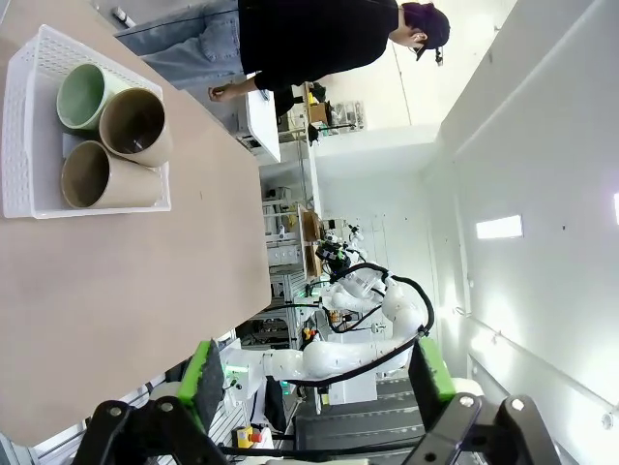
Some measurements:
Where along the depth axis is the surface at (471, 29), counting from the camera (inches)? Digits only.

138.6

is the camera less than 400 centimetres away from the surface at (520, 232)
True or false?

true

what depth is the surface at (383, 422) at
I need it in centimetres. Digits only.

397.4

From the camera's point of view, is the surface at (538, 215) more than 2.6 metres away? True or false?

false

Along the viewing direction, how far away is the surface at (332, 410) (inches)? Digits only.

171.0

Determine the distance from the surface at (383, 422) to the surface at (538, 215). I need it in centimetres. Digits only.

323.3

